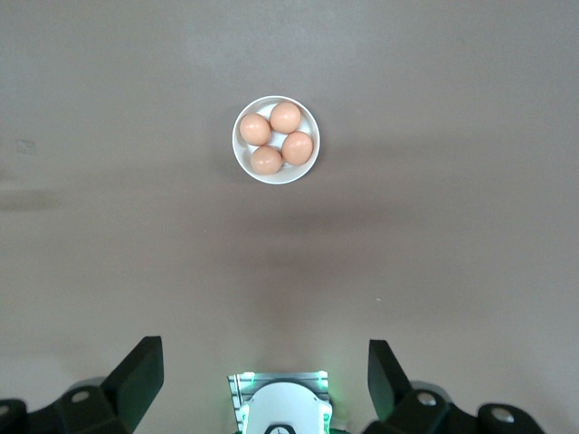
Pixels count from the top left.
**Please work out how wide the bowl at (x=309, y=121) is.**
0.121 meters.

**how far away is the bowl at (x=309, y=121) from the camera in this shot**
0.477 meters.

